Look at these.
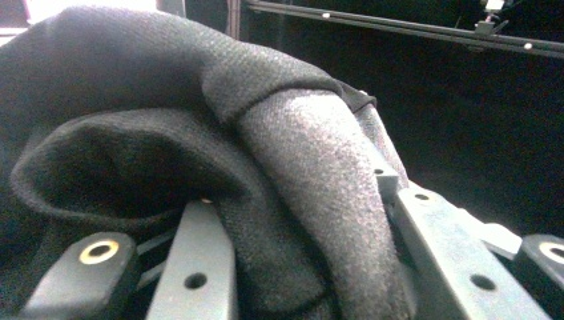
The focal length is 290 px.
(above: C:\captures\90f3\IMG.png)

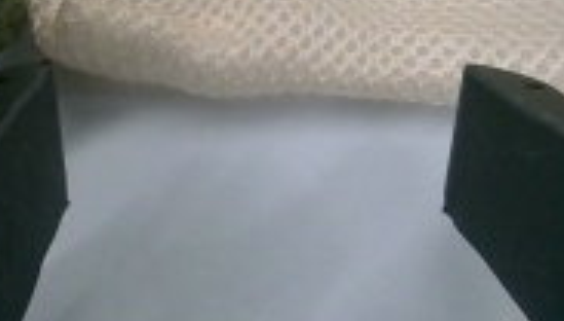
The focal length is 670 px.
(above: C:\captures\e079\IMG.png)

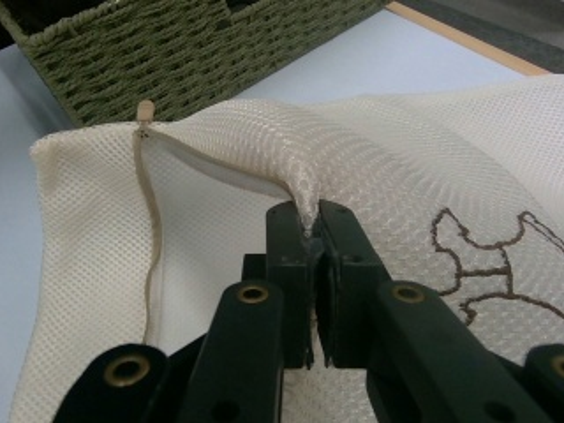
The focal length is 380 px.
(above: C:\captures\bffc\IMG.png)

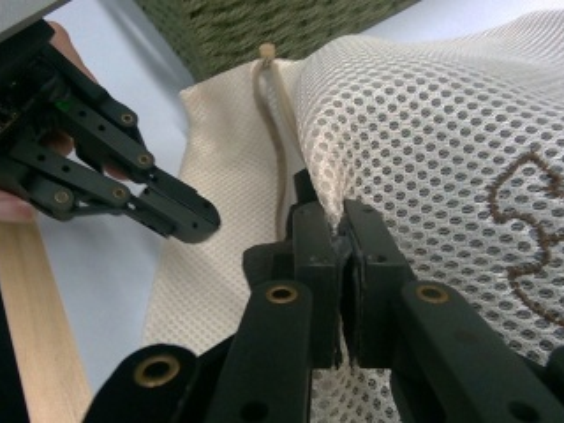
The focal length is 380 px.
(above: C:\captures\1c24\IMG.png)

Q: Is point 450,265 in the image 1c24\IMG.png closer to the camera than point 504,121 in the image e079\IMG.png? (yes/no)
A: No
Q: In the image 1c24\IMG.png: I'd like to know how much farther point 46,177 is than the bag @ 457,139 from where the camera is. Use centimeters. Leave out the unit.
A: 4.1
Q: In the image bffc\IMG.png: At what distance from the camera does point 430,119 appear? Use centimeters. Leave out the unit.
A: 30.2
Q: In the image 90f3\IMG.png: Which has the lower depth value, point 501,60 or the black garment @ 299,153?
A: black garment @ 299,153
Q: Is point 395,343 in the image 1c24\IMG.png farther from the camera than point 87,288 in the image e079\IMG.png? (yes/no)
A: No
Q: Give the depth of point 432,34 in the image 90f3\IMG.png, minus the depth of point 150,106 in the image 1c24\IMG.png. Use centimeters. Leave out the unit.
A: 69.9
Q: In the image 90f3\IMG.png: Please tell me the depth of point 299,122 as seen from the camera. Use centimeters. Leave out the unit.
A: 6.6
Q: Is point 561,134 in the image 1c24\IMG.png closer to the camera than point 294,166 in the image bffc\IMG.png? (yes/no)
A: Yes
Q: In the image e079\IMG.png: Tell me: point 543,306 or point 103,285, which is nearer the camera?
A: point 543,306
